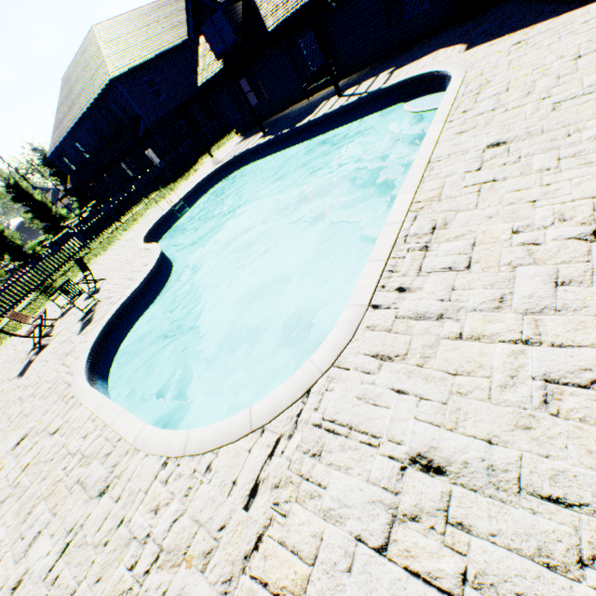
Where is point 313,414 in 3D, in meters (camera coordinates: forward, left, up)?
(3.11, -0.16, -1.22)

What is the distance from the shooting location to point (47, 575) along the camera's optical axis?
11.0 feet

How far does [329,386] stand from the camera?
325 centimetres

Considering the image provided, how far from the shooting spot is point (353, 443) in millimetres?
2715

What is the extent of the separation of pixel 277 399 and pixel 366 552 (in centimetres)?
162

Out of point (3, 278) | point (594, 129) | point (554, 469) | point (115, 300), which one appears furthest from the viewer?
point (3, 278)

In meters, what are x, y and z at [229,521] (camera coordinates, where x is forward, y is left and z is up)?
(2.79, 0.64, -2.08)

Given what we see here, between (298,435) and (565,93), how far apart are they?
6684 mm

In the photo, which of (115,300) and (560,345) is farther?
(115,300)

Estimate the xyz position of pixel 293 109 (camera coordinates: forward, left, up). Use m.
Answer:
(16.88, 0.24, 10.68)

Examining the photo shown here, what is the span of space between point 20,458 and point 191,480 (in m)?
4.46

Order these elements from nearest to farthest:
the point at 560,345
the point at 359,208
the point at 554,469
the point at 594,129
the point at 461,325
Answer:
the point at 554,469 → the point at 560,345 → the point at 461,325 → the point at 594,129 → the point at 359,208

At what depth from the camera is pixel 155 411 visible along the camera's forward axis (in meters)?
7.92

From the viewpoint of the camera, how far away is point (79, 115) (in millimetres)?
26781

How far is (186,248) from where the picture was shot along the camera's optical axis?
50.3 ft

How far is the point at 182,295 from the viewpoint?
10.2 metres

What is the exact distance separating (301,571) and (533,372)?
2.38m

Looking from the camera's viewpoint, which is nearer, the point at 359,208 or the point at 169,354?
the point at 169,354

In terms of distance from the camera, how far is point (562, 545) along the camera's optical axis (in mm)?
1742

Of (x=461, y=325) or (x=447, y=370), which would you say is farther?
(x=461, y=325)

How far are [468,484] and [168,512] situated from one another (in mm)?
2954

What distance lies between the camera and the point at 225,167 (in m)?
16.0

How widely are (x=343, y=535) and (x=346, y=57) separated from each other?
1841cm
